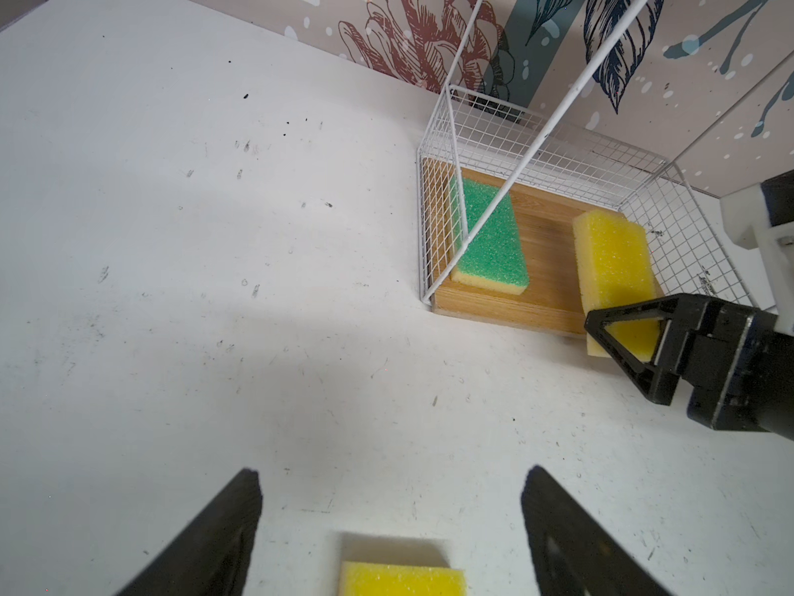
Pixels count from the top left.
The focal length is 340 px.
Relative to the gripper, how far over to the left or right is the green sponge located at <492, 267>?
Answer: right 93 millimeters
If the gripper moves 90 millimeters in the direction it points, is it still short of the green sponge located at <492, 267>, or not?
Answer: yes
How far does the arm still need to advance before the fingertips are even with the yellow sponge located at <615, 271>?
Answer: about 192 millimeters
right of the claw: the yellow sponge located at <615, 271>?
Answer: yes
